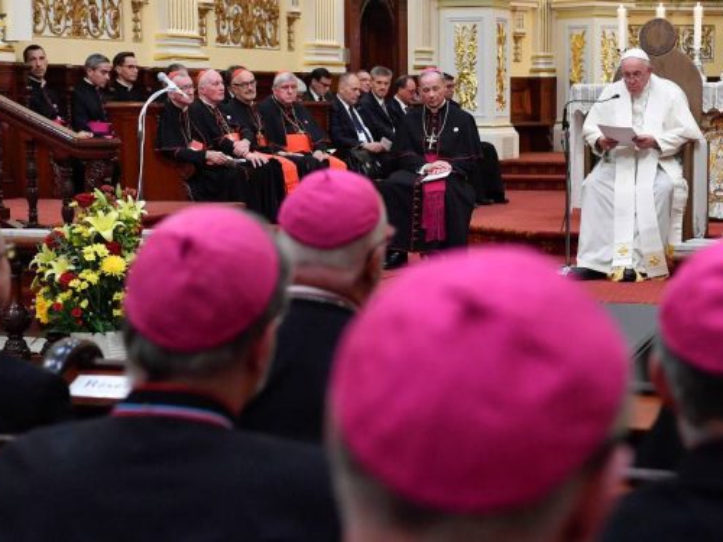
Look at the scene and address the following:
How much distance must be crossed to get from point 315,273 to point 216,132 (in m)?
7.81

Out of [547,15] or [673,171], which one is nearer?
[673,171]

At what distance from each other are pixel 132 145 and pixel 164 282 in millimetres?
9030

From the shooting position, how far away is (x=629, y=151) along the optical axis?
31.0 feet

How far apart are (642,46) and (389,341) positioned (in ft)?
32.8

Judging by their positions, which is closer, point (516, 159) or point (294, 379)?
point (294, 379)

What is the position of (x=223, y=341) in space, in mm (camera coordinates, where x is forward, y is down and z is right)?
(2031, 99, -193)

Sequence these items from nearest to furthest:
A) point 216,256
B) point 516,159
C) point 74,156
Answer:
point 216,256 < point 74,156 < point 516,159

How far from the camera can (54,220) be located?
30.8ft

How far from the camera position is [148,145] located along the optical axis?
10813mm

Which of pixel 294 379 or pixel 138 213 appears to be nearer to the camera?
pixel 294 379

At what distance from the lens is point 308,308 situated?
310cm

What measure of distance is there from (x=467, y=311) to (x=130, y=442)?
979 mm

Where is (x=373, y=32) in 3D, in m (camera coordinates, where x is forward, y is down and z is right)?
(17.56, -2.90, 0.15)

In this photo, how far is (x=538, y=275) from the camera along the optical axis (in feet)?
3.69

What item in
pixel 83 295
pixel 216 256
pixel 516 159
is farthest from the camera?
pixel 516 159

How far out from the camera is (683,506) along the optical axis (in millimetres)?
1767

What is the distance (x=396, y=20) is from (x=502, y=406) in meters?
16.5

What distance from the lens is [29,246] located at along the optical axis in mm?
7194

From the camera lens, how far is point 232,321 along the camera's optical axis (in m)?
2.02

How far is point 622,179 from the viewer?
30.9 feet

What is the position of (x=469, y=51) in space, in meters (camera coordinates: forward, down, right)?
(16.62, -2.53, 1.24)

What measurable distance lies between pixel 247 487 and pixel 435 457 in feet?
2.92
